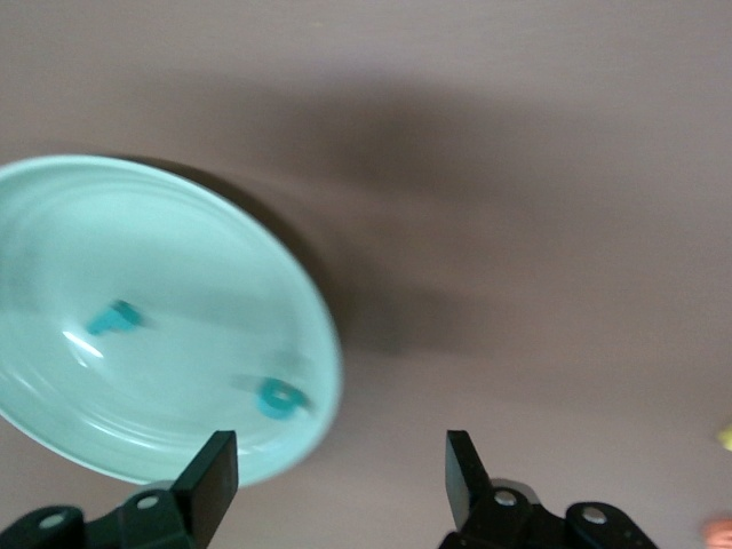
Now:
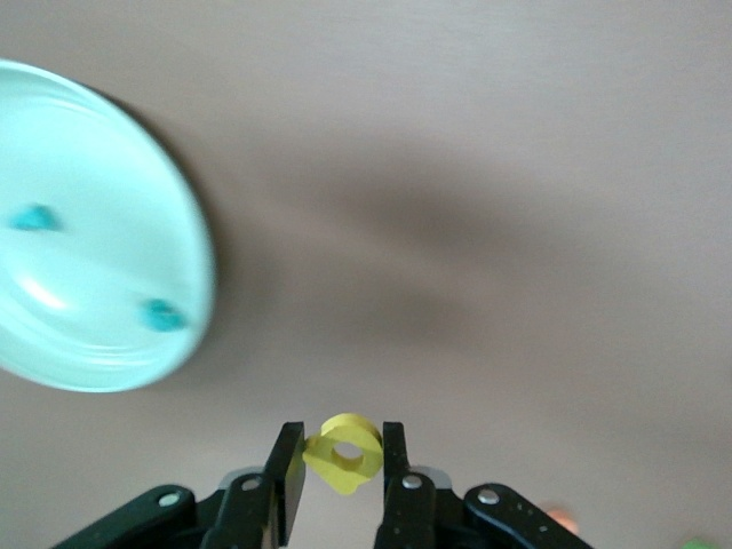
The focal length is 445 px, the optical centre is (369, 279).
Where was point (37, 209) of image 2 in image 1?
[118, 308]
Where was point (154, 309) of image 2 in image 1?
[269, 393]
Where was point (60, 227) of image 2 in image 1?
[145, 322]
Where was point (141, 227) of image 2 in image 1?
[240, 307]
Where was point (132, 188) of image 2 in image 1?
[224, 266]
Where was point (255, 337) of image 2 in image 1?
[384, 398]
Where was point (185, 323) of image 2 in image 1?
[312, 403]
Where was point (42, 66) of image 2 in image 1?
[96, 147]
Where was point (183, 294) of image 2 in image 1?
[301, 370]
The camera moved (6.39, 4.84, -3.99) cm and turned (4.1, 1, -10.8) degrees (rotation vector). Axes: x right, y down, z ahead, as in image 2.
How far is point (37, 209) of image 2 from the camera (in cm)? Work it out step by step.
Same point in image 1: (118, 308)
Lens distortion: small
With the camera's turn undone = (118, 308) rotated by (-4.1, -1, 10.8) degrees = (103, 291)
Shift in y = 291 - 209 = 82 px
Pixels from centre = 291 - 279 = 12 px
Depth = (focal length * move down - pixels from centre * move ahead) / shift = (445 * 4.84 - 12 * (-3.99)) / 82 = (2153.8 - (-47.88)) / 82 = 2201.68 / 82 = 26.8 cm
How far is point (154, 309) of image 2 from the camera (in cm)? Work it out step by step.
Same point in image 1: (269, 393)
Lens distortion: small
With the camera's turn undone = (269, 393) rotated by (-4.1, -1, 10.8) degrees = (236, 406)
Shift in y = 406 - 309 = 97 px
Pixels from centre = 406 - 279 = 127 px
Depth = (focal length * move down - pixels from centre * move ahead) / shift = (445 * 4.84 - 127 * (-3.99)) / 97 = (2153.8 - (-506.73)) / 97 = 2660.53 / 97 = 27.4 cm
